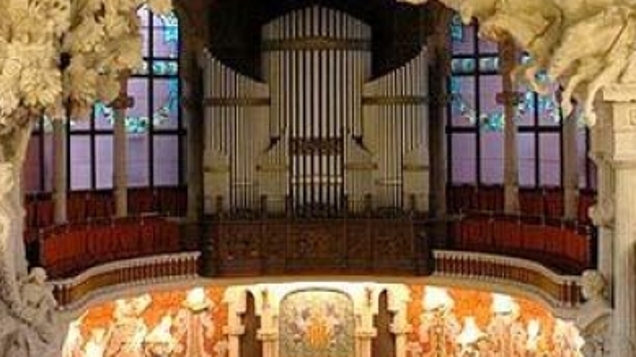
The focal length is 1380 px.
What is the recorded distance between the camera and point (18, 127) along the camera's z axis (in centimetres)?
2243

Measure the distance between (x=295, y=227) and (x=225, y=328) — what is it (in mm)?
2832

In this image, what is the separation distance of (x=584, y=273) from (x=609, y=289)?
45 cm

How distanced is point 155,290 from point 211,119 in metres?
3.59

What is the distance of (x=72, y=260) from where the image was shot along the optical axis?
79.7ft

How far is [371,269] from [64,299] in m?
6.41

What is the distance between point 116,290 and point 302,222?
159 inches

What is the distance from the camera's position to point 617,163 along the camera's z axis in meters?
22.3

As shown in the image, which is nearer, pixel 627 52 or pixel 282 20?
pixel 627 52

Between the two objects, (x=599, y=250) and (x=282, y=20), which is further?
(x=282, y=20)

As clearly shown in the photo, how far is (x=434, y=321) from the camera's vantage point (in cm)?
2790

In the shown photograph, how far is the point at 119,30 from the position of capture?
867 inches

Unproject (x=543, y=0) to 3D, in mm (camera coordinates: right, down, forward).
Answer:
(3546, -2806, 22151)

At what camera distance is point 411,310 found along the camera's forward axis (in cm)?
2809

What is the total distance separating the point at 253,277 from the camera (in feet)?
86.3

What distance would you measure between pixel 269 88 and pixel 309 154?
1.48 meters

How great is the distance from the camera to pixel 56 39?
21.7 m

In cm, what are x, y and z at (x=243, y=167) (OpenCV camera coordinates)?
(-144, -22, 2686)

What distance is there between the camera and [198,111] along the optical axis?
87.8 ft

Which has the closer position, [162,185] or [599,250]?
[599,250]

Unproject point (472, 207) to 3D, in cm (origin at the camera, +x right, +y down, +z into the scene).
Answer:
(302, 57, 2772)
